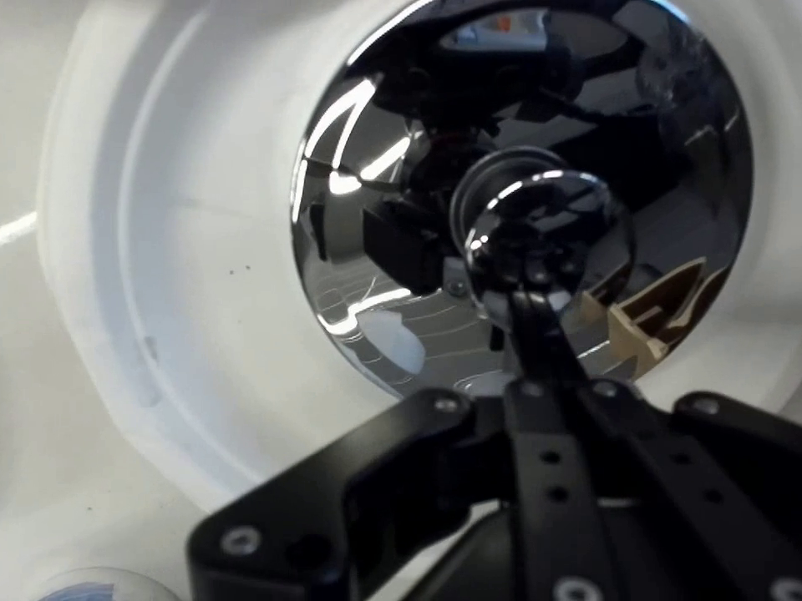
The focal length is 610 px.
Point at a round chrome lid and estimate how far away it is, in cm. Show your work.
Location: (504, 101)
Edges: (292, 197), (750, 197)
Size in pixels = 750 - 292 = 458 px
Physical size ≈ 12.9 cm
Depth = focal length * physical size / size in pixels = 610 * 12.9 / 458 = 17.2 cm
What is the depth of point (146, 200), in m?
0.160
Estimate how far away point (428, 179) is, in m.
0.167
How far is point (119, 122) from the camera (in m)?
0.146
